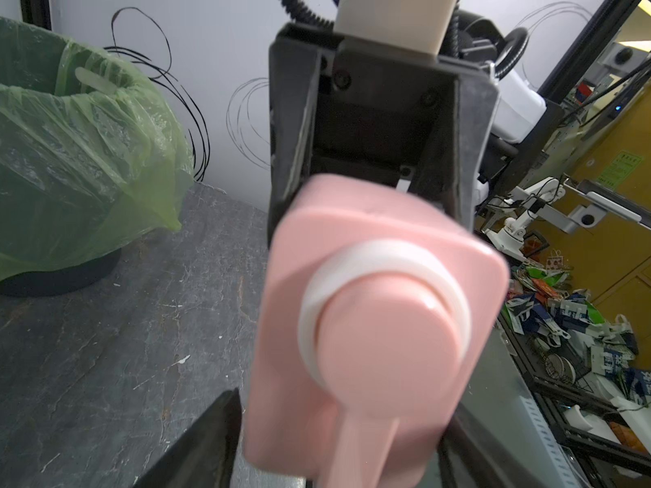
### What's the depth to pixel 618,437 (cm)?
61.9 cm

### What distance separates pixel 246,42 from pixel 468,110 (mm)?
622 mm

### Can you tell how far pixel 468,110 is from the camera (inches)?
4.2 in

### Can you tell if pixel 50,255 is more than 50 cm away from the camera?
no

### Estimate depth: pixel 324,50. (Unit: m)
0.119 m

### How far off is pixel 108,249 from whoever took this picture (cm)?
31.5 cm

